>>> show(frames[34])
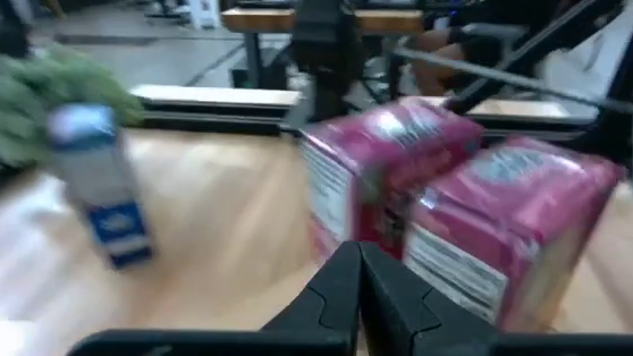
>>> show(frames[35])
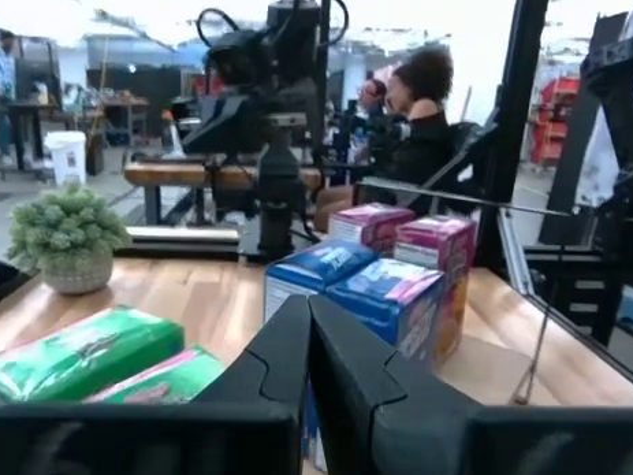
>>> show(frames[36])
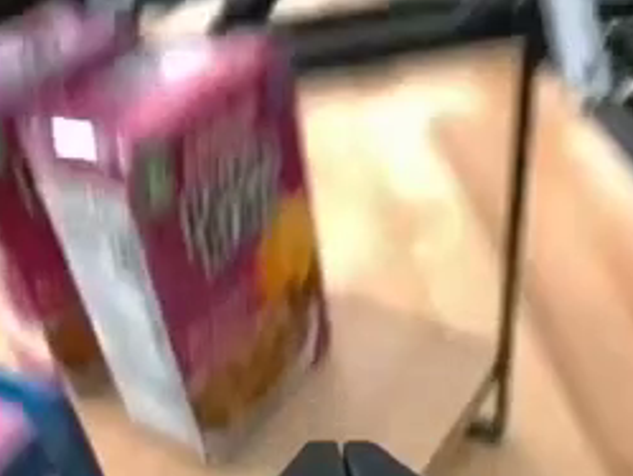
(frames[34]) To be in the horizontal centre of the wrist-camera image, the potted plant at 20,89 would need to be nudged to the right.
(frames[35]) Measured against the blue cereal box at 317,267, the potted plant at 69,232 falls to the left in the image.
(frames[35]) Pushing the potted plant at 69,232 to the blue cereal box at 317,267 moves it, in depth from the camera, closer
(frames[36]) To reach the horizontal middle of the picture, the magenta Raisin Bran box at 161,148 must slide right.
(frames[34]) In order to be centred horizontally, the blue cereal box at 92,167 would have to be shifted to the right.
